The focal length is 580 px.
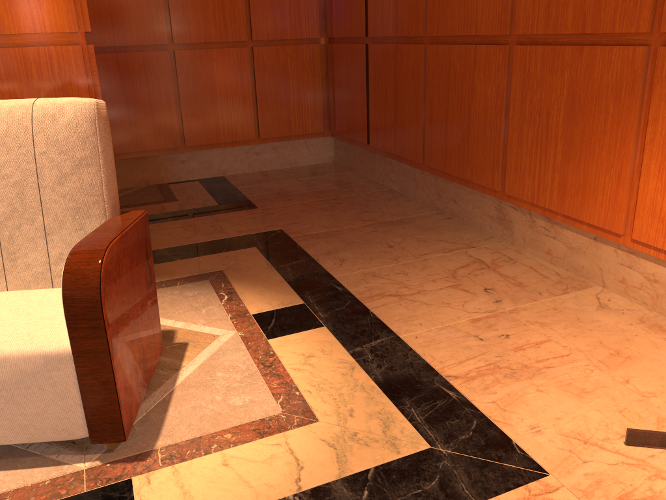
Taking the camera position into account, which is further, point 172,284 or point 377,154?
point 377,154

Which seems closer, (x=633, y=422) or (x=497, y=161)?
(x=633, y=422)

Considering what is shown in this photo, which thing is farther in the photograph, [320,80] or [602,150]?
[320,80]

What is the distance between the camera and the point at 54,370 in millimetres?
1567

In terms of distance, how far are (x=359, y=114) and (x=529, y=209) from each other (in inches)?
77.2

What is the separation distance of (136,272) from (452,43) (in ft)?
7.56

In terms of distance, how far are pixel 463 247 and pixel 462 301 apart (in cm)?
67

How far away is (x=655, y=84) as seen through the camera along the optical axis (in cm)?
215

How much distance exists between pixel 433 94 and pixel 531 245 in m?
1.14

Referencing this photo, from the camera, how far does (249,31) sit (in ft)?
15.3

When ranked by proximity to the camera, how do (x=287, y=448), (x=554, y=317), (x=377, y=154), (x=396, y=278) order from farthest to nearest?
(x=377, y=154) > (x=396, y=278) > (x=554, y=317) > (x=287, y=448)

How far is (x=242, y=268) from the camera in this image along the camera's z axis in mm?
2966

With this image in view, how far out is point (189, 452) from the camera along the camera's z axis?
1.67m

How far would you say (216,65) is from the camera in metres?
4.62

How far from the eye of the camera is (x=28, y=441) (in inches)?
64.5

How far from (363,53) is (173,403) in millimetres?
3159

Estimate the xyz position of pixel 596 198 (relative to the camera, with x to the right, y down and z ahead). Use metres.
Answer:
(1.14, -0.12, 2.50)

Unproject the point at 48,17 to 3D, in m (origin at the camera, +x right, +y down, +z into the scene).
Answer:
(-1.09, -0.80, 2.22)

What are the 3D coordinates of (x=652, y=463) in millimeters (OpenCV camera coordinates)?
(865, 641, 1560)

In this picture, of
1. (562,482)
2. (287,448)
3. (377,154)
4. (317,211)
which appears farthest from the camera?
(377,154)

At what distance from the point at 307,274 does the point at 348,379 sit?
94cm

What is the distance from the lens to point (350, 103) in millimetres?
4670

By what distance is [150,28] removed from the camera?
14.3 feet
